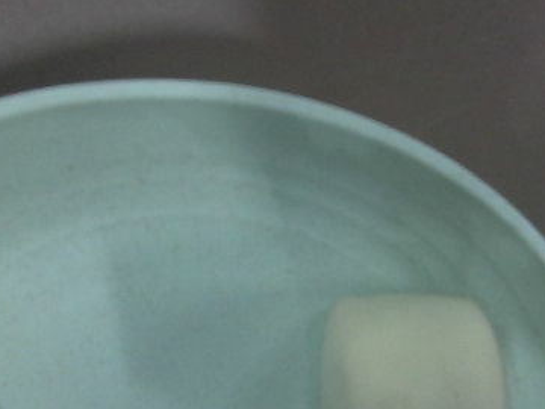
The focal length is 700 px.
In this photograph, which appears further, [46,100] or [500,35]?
[500,35]

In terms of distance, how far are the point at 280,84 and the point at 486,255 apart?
56mm

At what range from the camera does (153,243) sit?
152 mm

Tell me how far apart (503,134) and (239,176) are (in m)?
0.059

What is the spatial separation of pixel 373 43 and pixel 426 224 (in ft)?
0.129

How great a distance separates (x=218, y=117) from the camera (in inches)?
5.04

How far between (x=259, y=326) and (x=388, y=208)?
4.0 centimetres

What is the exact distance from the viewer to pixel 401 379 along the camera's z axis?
0.435 feet

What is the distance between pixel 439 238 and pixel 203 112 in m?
0.056

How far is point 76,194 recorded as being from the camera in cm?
14.5

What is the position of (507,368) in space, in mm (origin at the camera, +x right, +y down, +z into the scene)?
(56, 39, 160)

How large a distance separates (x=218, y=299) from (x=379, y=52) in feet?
0.208

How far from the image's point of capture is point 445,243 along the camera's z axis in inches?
5.77

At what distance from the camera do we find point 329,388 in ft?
0.480

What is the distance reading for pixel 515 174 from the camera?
15.5cm

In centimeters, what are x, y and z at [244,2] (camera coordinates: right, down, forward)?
(-0.5, -4.0, 14.3)

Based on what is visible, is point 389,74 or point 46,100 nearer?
point 46,100

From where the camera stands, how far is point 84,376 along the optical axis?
0.524 feet

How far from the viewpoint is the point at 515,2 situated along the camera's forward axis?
0.475 ft

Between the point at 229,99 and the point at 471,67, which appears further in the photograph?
the point at 471,67

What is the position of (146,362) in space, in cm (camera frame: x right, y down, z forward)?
(-2.8, 3.6, 16.0)
